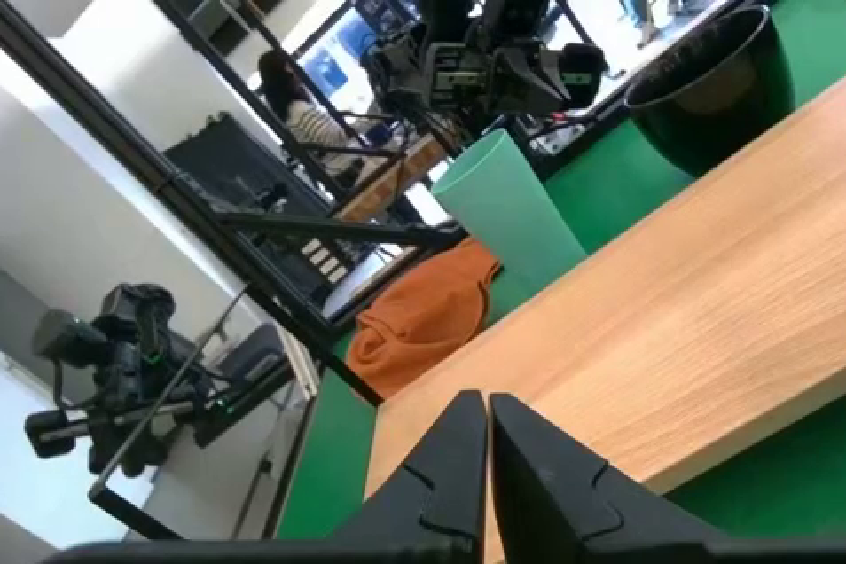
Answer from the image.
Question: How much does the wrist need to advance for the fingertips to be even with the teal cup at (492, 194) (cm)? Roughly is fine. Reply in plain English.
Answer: Measured along the approach axis, the fingertips are short of the teal cup at (492, 194) by 33 cm.

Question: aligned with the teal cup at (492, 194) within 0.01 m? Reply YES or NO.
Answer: NO

